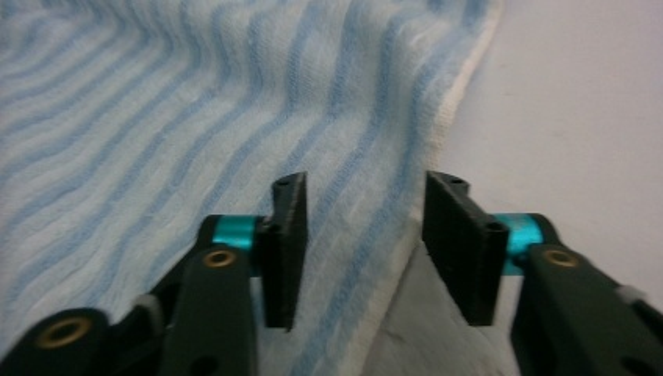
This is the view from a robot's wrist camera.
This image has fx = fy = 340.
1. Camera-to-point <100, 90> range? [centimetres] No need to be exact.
16 cm.
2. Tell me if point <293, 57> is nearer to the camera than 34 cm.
Yes.
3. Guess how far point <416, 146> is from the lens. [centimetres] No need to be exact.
11 cm.
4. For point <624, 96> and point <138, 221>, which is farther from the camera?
Point <624, 96>.
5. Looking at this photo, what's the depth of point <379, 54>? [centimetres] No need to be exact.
14 cm.
